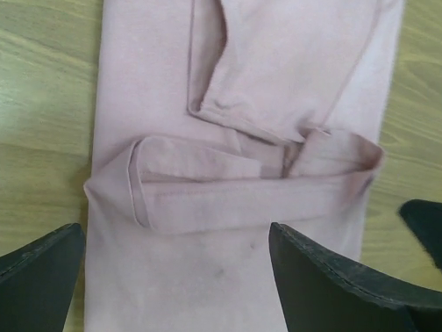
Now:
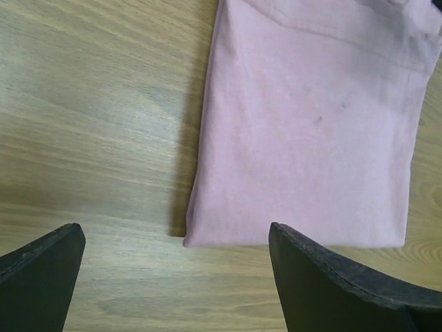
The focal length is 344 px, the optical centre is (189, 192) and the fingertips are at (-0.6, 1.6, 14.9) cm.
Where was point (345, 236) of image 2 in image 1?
out of view
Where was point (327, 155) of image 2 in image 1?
[237, 301]
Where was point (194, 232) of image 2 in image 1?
out of view
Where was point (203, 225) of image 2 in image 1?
out of view
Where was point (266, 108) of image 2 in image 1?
[154, 274]
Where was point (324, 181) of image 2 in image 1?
[238, 325]
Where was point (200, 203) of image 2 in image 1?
out of view
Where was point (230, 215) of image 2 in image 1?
out of view
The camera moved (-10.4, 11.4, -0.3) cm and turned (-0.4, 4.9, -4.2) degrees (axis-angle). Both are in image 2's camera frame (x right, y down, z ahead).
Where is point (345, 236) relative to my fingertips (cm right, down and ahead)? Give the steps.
In image 1: out of view, so can't triangulate
Estimated depth ≈ 30.2 cm
Right of the camera = (x − centre x) × depth / focal length = (345 − 189) × 30.2 / 344 = 13.7 cm
Down from the camera = (y − centre y) × depth / focal length = (236 − 192) × 30.2 / 344 = 3.9 cm
Offset = (right, down, depth) − fingertips = (13.7, 3.9, 30.2) − (-0.6, 1.6, 14.9) = (14.3, 2.3, 15.3) cm
Between the fingers? no
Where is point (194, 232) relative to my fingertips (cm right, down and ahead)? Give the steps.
In image 1: out of view, so can't triangulate
Estimated depth ≈ 22.3 cm
Right of the camera = (x − centre x) × depth / focal length = (194 − 189) × 22.3 / 344 = 0.3 cm
Down from the camera = (y − centre y) × depth / focal length = (232 − 192) × 22.3 / 344 = 2.6 cm
Offset = (right, down, depth) − fingertips = (0.3, 2.6, 22.3) − (-0.6, 1.6, 14.9) = (0.9, 1.0, 7.4) cm
Between the fingers? no
